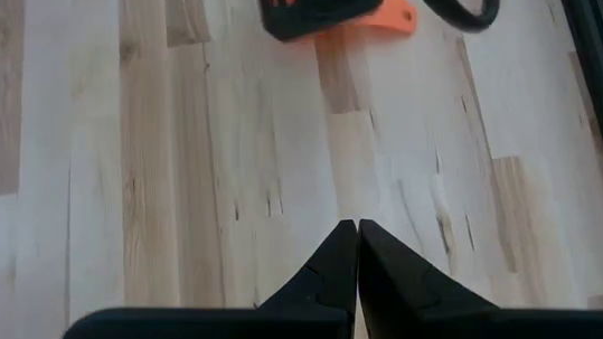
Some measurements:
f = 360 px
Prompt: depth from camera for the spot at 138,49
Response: About 13.3 in

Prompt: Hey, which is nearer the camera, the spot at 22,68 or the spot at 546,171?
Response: The spot at 546,171

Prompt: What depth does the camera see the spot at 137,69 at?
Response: About 13.1 in

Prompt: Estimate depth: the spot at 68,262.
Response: About 11.7 in

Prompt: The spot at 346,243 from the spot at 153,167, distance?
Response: About 10.3 in

